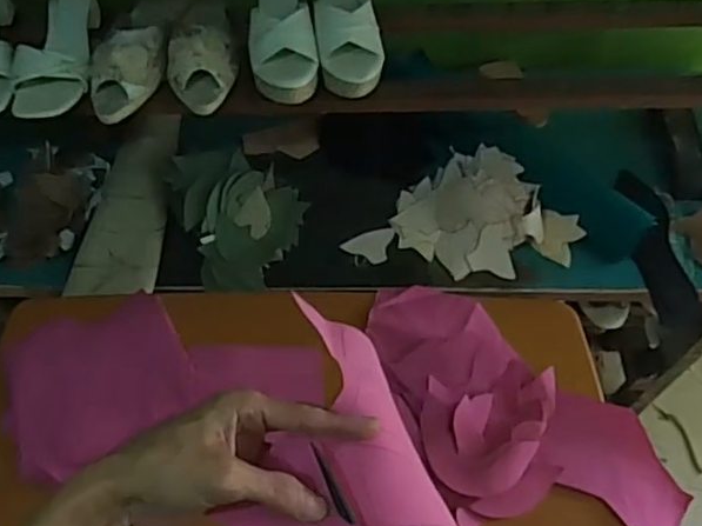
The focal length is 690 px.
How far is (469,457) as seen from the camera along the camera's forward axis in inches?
30.36

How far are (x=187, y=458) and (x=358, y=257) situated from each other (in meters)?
0.67

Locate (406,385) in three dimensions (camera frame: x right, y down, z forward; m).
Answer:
(0.062, 0.145, 0.819)

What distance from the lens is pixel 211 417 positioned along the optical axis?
39.7 centimetres

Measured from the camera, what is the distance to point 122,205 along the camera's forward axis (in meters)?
1.01

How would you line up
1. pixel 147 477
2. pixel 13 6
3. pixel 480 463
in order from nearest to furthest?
pixel 147 477 → pixel 480 463 → pixel 13 6

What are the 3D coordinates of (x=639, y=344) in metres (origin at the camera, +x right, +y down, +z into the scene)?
(0.558, 0.162, 1.412)

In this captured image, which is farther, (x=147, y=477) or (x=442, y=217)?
(x=442, y=217)

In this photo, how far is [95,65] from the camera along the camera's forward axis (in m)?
0.85

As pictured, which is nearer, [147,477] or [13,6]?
[147,477]

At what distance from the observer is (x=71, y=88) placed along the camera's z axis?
0.85 meters

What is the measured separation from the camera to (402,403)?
2.656ft

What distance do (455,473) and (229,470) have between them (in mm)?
445

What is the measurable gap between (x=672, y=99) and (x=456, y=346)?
0.60 metres

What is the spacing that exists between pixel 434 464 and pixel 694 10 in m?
0.72

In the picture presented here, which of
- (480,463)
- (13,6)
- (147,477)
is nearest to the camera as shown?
(147,477)

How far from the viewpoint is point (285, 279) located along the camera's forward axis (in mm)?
1006

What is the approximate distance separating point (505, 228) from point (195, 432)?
2.372 feet

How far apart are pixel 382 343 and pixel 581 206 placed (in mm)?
406

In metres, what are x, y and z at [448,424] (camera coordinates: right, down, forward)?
(0.107, 0.183, 0.788)

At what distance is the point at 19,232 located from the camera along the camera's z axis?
100.1cm

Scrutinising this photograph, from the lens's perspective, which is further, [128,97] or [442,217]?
[442,217]

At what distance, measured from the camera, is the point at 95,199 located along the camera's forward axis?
3.397ft
